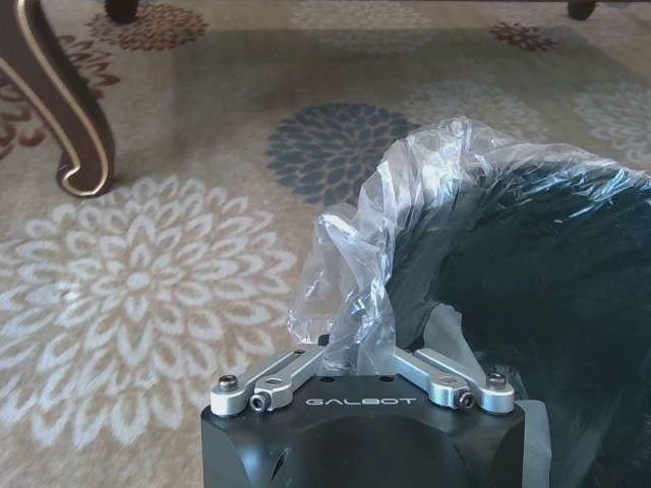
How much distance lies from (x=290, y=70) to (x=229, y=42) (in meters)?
0.213

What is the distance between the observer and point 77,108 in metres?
0.559

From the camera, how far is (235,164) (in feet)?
2.485

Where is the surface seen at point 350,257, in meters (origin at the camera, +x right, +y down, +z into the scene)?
(0.010, 0.003, 0.165)

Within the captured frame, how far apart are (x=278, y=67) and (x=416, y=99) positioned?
35.5cm

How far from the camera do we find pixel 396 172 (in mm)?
182

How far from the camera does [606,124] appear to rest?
0.979 metres

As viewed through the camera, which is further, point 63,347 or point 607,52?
point 607,52

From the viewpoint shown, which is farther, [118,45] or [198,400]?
[118,45]

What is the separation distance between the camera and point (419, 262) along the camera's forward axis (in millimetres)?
197

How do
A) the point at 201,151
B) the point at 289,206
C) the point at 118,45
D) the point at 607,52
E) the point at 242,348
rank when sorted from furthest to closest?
the point at 607,52, the point at 118,45, the point at 201,151, the point at 289,206, the point at 242,348

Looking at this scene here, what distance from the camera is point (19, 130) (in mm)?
760

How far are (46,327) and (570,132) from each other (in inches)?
43.16

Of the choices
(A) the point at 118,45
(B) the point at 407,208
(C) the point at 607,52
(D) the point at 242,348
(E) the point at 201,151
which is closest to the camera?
(B) the point at 407,208

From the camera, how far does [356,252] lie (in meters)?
0.163

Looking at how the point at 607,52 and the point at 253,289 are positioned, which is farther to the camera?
the point at 607,52

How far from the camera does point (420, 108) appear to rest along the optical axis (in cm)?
94.6

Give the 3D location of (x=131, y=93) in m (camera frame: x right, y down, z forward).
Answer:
(-0.428, -0.344, 0.874)

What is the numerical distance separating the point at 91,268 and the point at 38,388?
176 millimetres

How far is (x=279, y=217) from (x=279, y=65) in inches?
20.81

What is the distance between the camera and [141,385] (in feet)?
1.587

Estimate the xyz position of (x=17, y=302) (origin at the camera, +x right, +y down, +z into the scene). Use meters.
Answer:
(-0.417, 0.071, 0.537)

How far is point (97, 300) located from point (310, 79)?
707 mm
